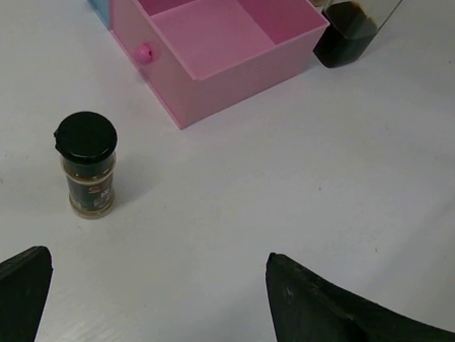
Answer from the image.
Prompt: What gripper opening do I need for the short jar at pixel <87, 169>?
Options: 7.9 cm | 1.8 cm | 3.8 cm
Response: 3.8 cm

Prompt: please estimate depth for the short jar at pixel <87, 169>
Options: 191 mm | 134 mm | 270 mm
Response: 270 mm

